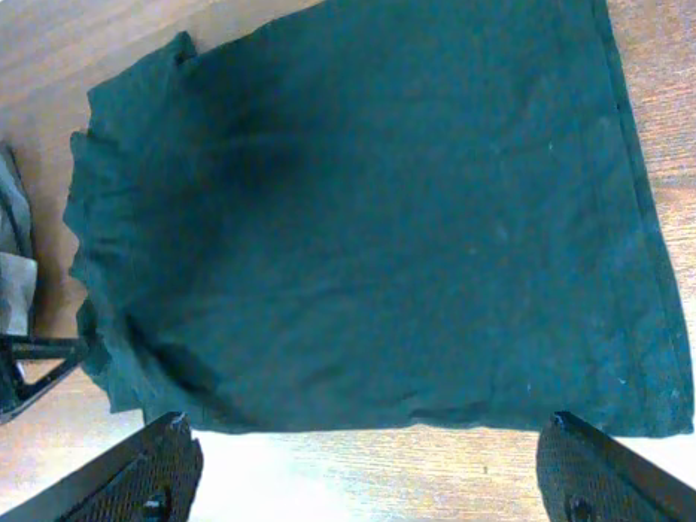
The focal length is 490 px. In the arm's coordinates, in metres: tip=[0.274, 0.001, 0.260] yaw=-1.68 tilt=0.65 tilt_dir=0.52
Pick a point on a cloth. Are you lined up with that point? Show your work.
Cloth: at (371, 260)
Going straight down, the gripper lands at: (523, 340)
Offset right in the picture ≈ -0.117 m
Offset up in the picture ≈ 0.061 m
Picture right, in the arm's axes = (cos(yaw), sin(yaw)) = (cos(-1.68), sin(-1.68)) = (-0.109, -0.994)
Picture up, in the arm's axes = (-sin(yaw), cos(yaw)) = (0.994, -0.109)
Move = offset right × picture right + offset up × picture up = -0.117 × (-0.109, -0.994) + 0.061 × (0.994, -0.109) = (0.073, 0.110) m
Goal = tip + move = (0.274, 0.001) + (0.073, 0.110) = (0.347, 0.111) m
Length of the move = √(0.073² + 0.110²) = 0.132 m
Lined up (within 0.02 m)? 0.132 ≥ 0.02, so no
